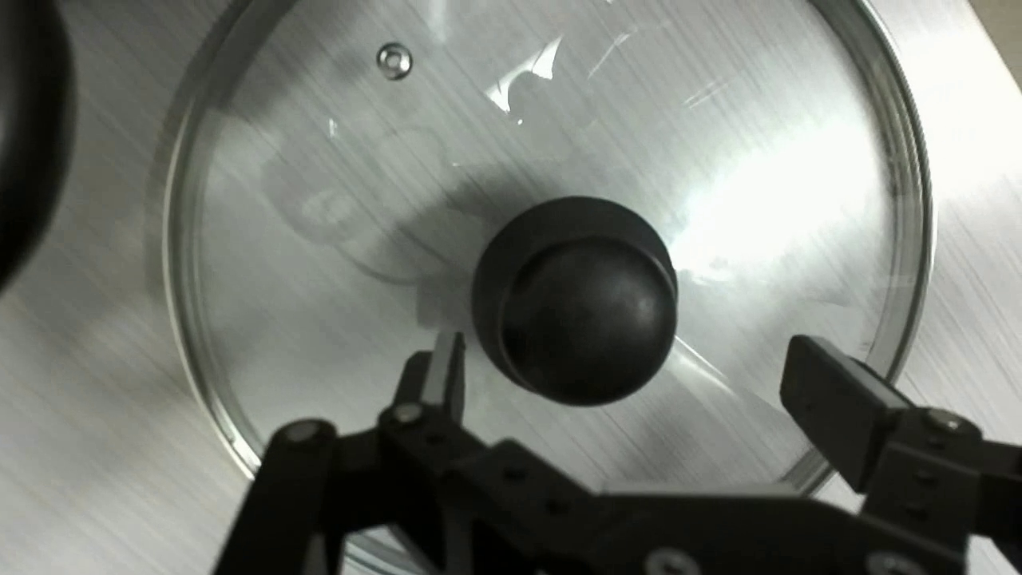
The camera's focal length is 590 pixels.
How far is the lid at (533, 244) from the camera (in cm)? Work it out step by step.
True span: about 26.4 cm
Edges: (166, 244), (929, 244)
Span in the image = 929 - 166 = 763 px
Distance from the camera = focal length * true span / span in the image = 590 * 26.4 / 763 = 20.4 cm
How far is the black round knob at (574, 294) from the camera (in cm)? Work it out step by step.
True span: about 5.9 cm
Edges: (574, 197), (574, 404)
Span in the image = 404 - 197 = 207 px
Distance from the camera = focal length * true span / span in the image = 590 * 5.9 / 207 = 16.8 cm
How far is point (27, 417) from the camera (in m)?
0.207
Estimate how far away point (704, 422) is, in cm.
22.2
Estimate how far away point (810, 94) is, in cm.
19.5
